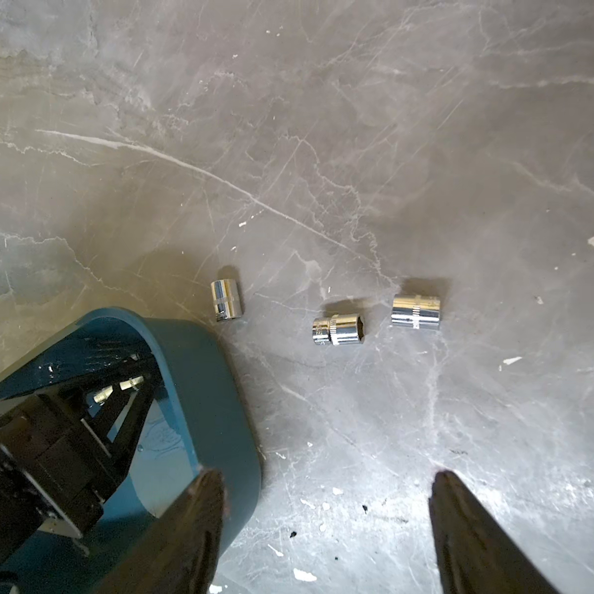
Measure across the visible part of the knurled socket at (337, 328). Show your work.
Actual span ≈ 3.1 cm
Opposite edges: (311, 330), (362, 328)
Apparent span = sqrt((362 - 311)^2 + (330 - 328)^2) = 51 px
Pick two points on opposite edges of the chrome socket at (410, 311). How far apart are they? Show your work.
Actual span ≈ 2.5 cm
Opposite edges: (391, 311), (439, 312)
Apparent span = sqrt((439 - 391)^2 + (312 - 311)^2) = 48 px
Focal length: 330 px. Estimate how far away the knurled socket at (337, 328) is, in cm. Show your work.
Distance = focal length * actual span / apparent span = 330 * 3.1 / 51 = 20.1 cm
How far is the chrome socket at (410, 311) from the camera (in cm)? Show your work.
Distance = focal length * actual span / apparent span = 330 * 2.5 / 48 = 17.2 cm
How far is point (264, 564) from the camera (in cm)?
23.4
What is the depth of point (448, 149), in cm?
19.0
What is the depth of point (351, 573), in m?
0.210
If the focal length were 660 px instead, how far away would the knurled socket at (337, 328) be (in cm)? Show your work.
Distance = focal length * actual span / apparent span = 660 * 3.1 / 51 = 40.1 cm
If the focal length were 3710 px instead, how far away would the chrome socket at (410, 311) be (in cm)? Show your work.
Distance = focal length * actual span / apparent span = 3710 * 2.5 / 48 = 193.2 cm
